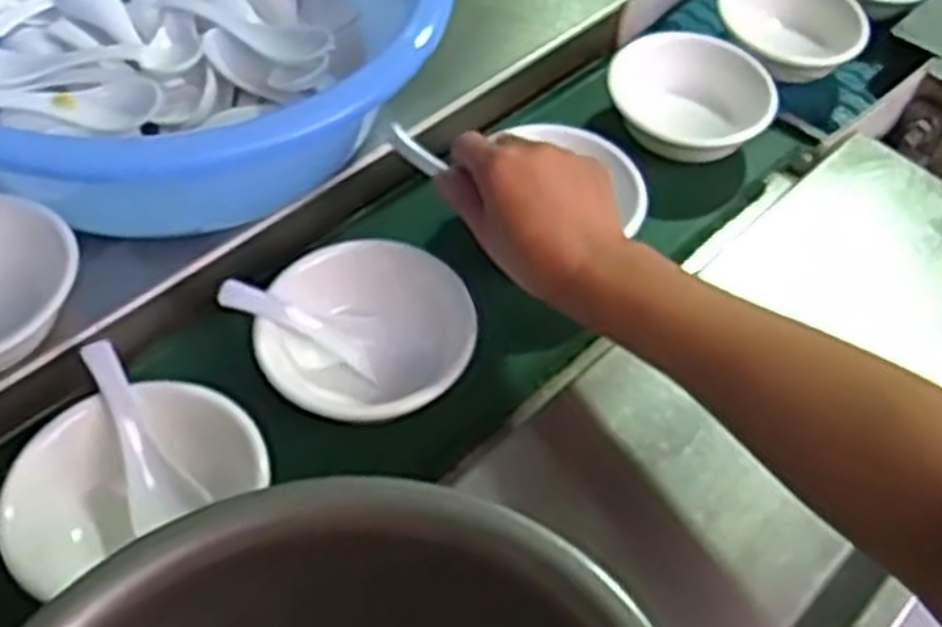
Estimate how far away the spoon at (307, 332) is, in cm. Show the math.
Edges: (219, 287), (373, 368)
Actual size across the view ≈ 9.3 cm
Size in the image = √((373 - 219)² + (368 - 287)²) = 174 px
Focal length ≈ 1030 px
Depth = focal length × actual size / size in the image = 1030 × 9.3 / 174 = 55.1 cm
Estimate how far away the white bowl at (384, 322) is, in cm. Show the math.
Edges: (252, 331), (479, 331)
Actual size across the view ≈ 12.7 cm
Size in the image = 479 - 252 = 227 px
Depth = focal length × actual size / size in the image = 1030 × 12.7 / 227 = 57.6 cm
